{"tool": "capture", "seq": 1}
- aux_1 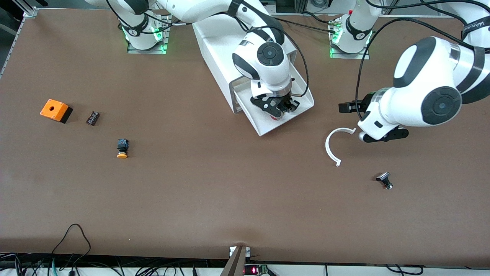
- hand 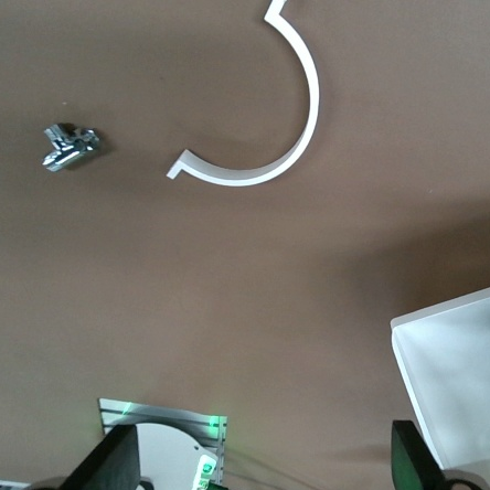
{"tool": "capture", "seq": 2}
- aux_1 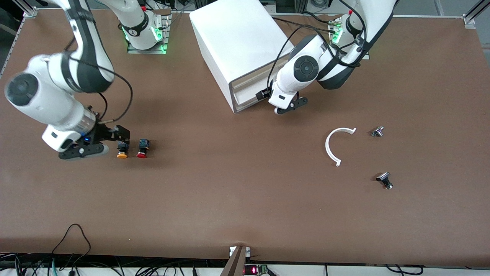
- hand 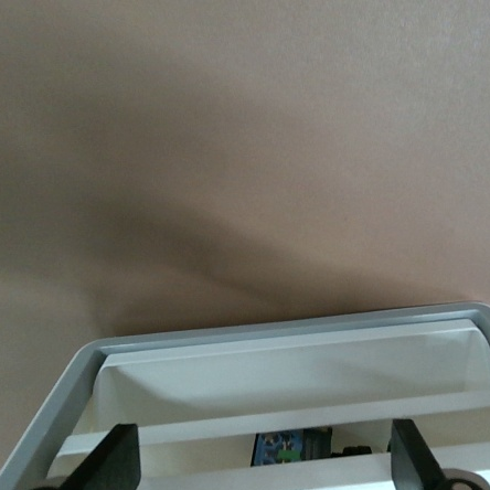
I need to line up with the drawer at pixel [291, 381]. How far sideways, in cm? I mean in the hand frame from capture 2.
0.8cm to the right
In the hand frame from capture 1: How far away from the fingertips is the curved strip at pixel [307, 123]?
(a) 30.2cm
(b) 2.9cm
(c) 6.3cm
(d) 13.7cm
(a)
